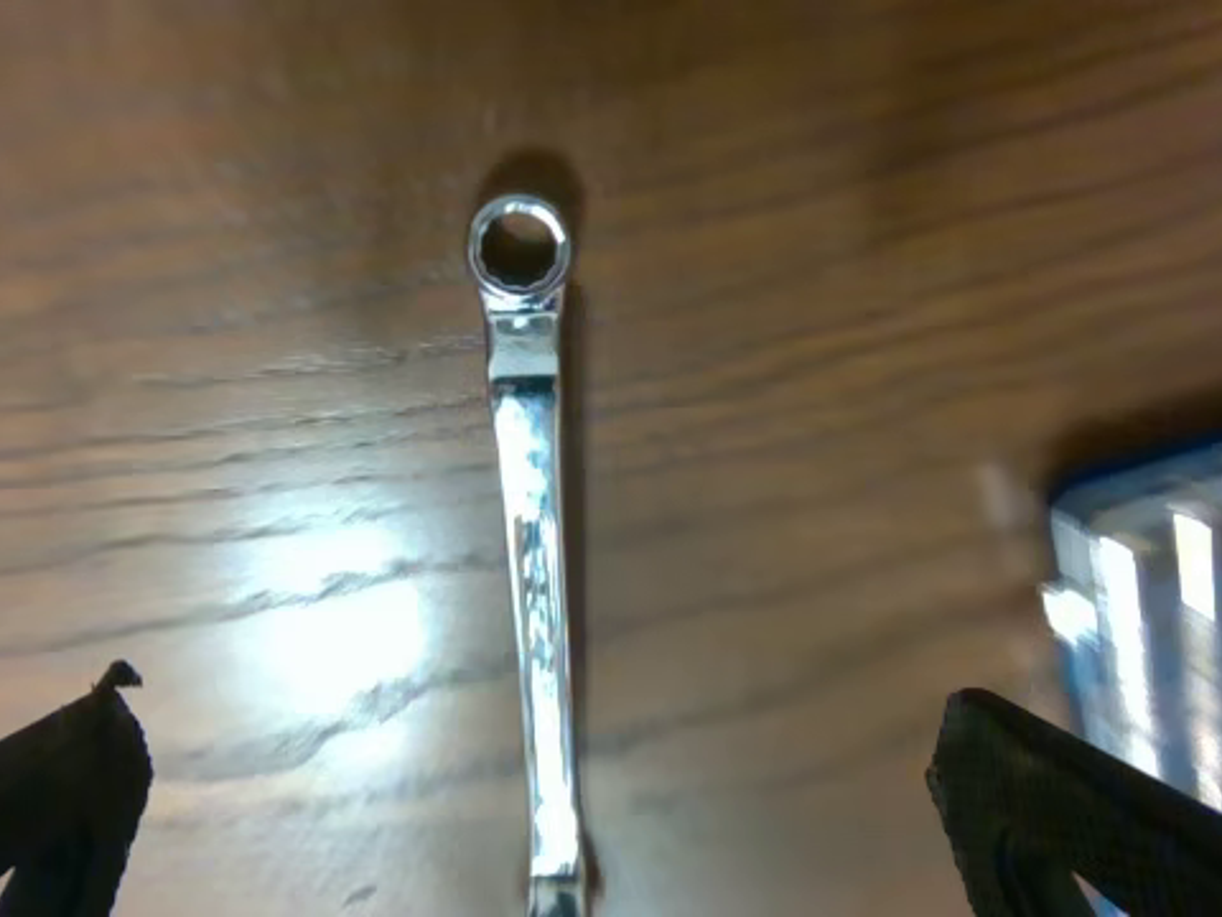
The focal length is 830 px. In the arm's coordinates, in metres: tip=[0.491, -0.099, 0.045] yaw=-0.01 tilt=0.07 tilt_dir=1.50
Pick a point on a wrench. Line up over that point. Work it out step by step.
Wrench: at (528, 510)
Going straight down, the gripper lands at: (532, 548)
Gap right in the picture: about -0.001 m
Gap up in the picture: about 0.008 m
Picture right, in the arm's axes = (cos(yaw), sin(yaw)) = (cos(-0.01), sin(-0.01)) = (1.000, -0.010)
Picture up, in the arm's axes = (-sin(yaw), cos(yaw)) = (0.010, 1.000)
Move = gap right * picture right + gap up * picture up = -0.001 * (1.000, -0.010) + 0.008 * (0.010, 1.000) = (-0.001, 0.008) m
Target = tip + move = (0.491, -0.099) + (-0.001, 0.008) = (0.490, -0.091) m
Length of the move = sqrt((-0.001)^2 + 0.008^2) = 0.008 m
Lined up before moving (within 0.02 m)? 0.008 < 0.02, so yes
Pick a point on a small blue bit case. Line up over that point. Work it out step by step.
Small blue bit case: at (1218, 612)
Going straight down, the gripper lands at: (532, 548)
Gap right in the picture: about 0.118 m
Gap up in the picture: about -0.009 m
Picture right, in the arm's axes = (cos(yaw), sin(yaw)) = (cos(-0.01), sin(-0.01)) = (1.000, -0.010)
Picture up, in the arm's axes = (-sin(yaw), cos(yaw)) = (0.010, 1.000)
Move = gap right * picture right + gap up * picture up = 0.118 * (1.000, -0.010) + (-0.009) * (0.010, 1.000) = (0.118, -0.010) m
Target = tip + move = (0.491, -0.099) + (0.118, -0.010) = (0.609, -0.109) m
Length of the move = sqrt(0.118^2 + (-0.010)^2) = 0.118 m
Lined up before moving (within 0.02 m)? 0.118 >= 0.02, so no
